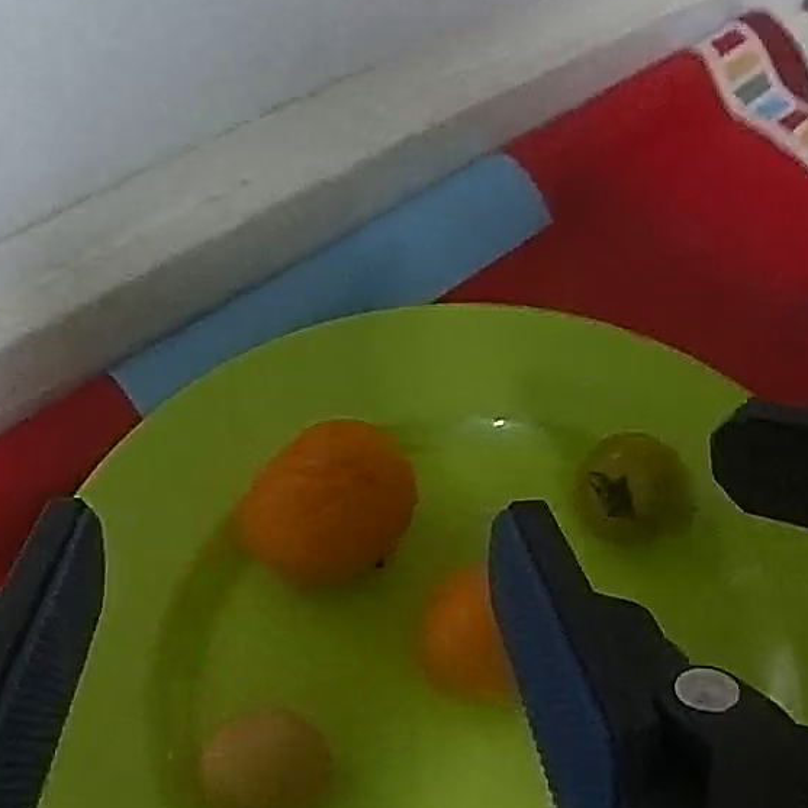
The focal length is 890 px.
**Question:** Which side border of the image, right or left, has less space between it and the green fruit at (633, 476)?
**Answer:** right

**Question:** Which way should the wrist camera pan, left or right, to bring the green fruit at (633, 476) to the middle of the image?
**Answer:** right

